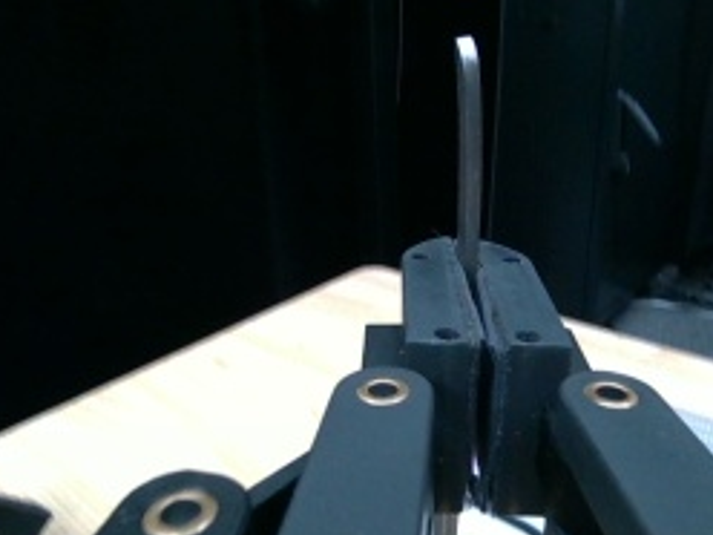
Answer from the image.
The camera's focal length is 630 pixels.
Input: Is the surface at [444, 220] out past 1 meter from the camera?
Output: yes
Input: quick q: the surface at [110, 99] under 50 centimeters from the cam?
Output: no
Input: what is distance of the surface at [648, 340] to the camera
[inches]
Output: It's about 66.4 inches away.
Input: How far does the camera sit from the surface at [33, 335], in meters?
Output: 1.156 meters or so.
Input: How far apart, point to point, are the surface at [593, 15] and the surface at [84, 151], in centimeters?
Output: Approximately 108.6 centimeters.
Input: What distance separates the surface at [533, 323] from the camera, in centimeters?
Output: Close to 8.0 centimeters.
